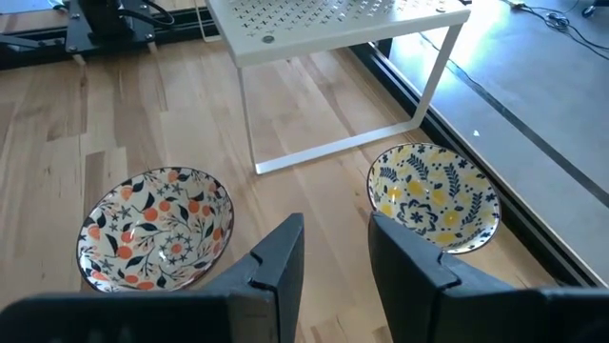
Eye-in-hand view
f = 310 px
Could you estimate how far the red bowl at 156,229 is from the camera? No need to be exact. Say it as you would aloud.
Twelve inches
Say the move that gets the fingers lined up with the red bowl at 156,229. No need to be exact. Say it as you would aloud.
Left by six inches, down by four inches
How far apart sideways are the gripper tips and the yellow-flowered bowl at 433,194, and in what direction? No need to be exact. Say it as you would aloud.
Right by five inches
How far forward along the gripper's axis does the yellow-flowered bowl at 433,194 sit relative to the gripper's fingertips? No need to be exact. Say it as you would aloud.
Eight inches
